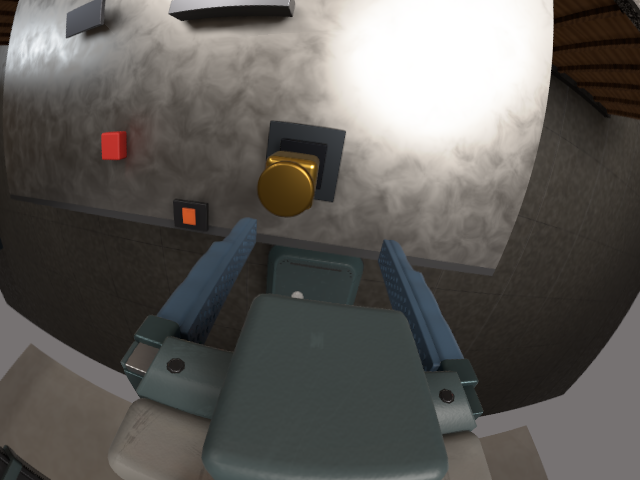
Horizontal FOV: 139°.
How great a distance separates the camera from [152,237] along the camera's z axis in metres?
1.490

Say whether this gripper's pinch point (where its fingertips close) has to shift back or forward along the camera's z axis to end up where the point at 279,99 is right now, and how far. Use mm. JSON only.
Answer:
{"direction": "forward", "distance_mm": 238}

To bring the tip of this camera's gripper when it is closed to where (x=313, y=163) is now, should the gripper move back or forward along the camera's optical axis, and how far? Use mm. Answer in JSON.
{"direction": "forward", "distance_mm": 91}

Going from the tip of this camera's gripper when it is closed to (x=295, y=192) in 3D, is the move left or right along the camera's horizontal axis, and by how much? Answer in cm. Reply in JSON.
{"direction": "left", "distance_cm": 2.2}

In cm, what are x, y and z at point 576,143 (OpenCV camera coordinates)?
(172.7, -65.0, 109.4)

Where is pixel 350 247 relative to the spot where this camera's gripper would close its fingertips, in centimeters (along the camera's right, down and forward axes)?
(6.1, 1.5, 35.6)

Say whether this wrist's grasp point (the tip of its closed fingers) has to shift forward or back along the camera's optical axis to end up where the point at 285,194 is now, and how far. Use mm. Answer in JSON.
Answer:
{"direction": "forward", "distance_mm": 76}

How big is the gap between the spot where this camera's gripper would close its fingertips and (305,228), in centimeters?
34.3

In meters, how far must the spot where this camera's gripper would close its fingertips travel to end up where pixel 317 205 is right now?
0.327

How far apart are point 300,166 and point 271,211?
0.172ft

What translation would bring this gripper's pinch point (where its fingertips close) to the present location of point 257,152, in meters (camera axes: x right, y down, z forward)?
(-0.112, -0.157, 0.280)

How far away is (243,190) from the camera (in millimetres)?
480

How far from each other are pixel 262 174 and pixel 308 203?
51 millimetres

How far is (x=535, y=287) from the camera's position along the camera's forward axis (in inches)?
62.39

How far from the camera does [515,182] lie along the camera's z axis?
447mm

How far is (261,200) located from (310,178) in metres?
0.052

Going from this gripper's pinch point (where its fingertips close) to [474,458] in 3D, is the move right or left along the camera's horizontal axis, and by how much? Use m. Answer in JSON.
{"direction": "right", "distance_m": 0.034}

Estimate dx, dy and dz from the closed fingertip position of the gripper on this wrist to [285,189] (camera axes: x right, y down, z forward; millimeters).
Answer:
(-32, -48, 74)

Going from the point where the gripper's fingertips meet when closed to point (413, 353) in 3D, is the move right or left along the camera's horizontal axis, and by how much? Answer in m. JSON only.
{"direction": "right", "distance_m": 0.016}

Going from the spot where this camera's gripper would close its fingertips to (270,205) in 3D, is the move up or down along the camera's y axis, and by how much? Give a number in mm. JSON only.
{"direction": "up", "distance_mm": 34}
